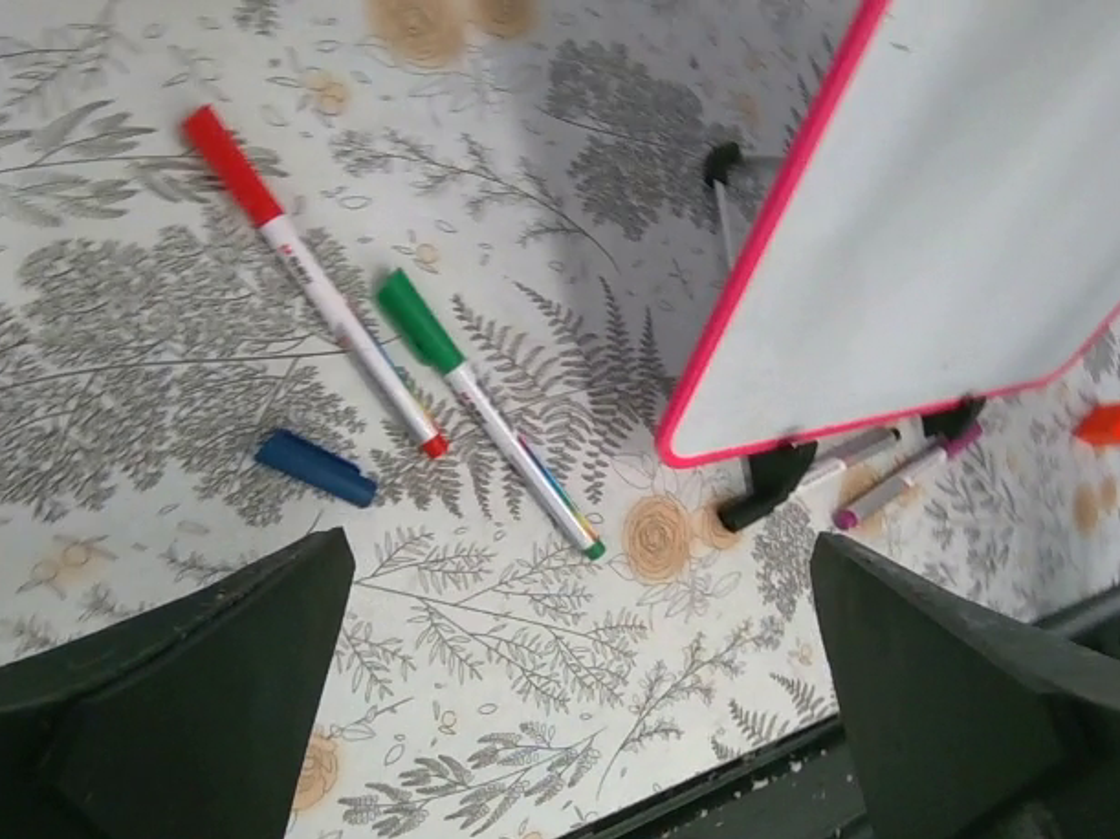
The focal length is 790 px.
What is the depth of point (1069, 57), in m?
0.28
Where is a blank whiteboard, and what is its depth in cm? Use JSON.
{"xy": [1029, 132], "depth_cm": 29.7}
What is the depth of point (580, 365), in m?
0.34
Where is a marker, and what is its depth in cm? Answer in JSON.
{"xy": [215, 145], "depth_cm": 25.5}
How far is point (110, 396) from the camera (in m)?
0.24
